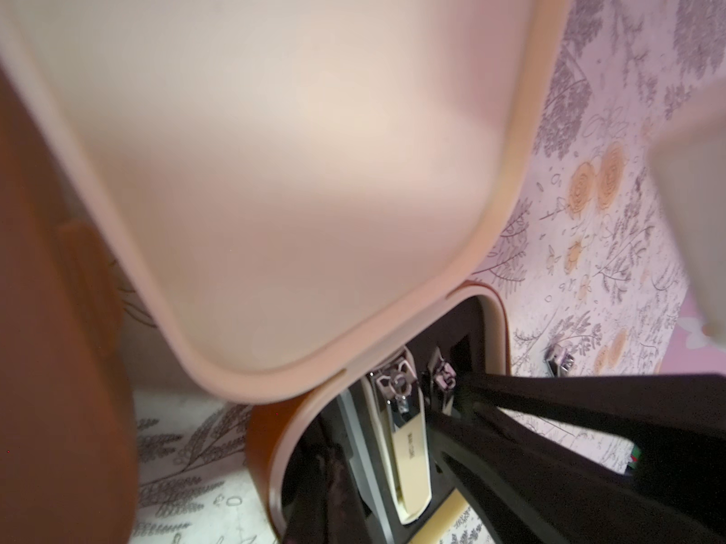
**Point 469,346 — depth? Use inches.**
Roughly 5.3in.

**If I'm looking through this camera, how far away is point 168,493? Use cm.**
Roughly 7.1cm.

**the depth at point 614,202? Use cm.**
Roughly 21.8cm.

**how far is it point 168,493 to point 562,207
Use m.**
Roughly 0.206m.

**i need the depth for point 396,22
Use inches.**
Roughly 2.8in.

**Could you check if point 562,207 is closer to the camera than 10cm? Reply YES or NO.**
NO.

